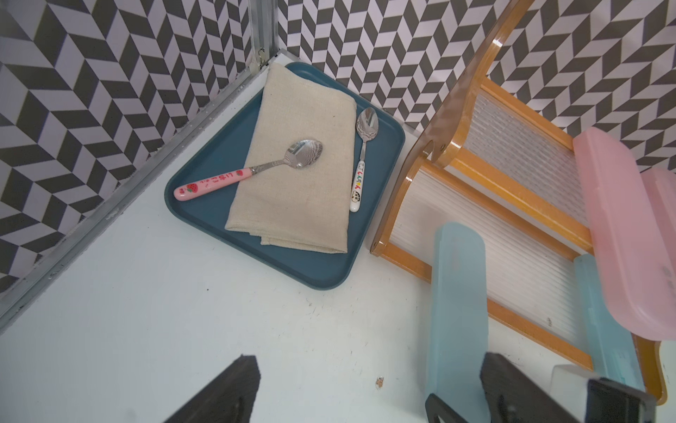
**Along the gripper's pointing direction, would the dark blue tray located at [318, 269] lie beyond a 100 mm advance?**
Yes.

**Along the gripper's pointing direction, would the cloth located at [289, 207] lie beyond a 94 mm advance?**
Yes.

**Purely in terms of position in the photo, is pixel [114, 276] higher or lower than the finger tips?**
Higher.

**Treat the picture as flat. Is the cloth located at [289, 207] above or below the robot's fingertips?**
Above.

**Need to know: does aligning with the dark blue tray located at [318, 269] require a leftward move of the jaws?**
Yes.

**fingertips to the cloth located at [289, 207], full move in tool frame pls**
91 mm left / 33 mm down / 228 mm forward.

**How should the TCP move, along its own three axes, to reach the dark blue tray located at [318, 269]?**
52 mm left / 98 mm down / 188 mm forward.

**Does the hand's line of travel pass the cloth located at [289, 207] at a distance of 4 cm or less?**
No.

